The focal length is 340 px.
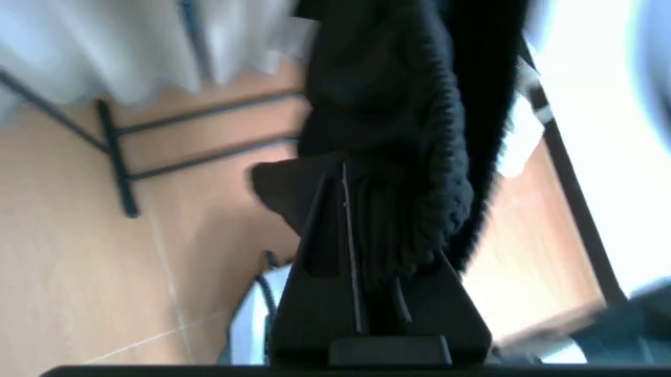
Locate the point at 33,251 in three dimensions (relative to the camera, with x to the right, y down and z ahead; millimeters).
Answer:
(-868, 189, 992)

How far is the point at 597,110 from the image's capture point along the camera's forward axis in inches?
52.12

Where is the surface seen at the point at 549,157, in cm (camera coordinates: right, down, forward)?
(99.4, -13.5, 155.1)

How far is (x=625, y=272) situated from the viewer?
1.390 meters

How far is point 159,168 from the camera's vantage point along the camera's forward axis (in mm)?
1132

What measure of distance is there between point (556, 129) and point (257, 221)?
132.6 centimetres

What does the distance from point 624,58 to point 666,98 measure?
19.4 centimetres

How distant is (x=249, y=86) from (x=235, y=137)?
0.664 ft

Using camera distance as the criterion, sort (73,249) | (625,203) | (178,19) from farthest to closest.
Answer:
1. (625,203)
2. (73,249)
3. (178,19)

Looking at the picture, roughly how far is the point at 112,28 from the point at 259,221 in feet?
2.214

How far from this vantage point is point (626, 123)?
1241 mm

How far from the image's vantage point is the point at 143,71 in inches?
41.27

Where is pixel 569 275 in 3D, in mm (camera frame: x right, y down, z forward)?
(1027, 383, 1462)

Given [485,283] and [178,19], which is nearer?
[178,19]

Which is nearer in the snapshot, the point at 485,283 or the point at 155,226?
the point at 155,226

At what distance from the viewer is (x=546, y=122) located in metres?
1.524

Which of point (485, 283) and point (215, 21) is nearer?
point (215, 21)

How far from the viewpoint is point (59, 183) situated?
1.055 metres

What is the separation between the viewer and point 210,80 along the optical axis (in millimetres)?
1220

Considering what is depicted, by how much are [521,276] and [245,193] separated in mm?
1151

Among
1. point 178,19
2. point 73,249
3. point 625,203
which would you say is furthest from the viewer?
point 625,203

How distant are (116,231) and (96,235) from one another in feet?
0.180

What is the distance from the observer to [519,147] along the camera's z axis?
1079 millimetres
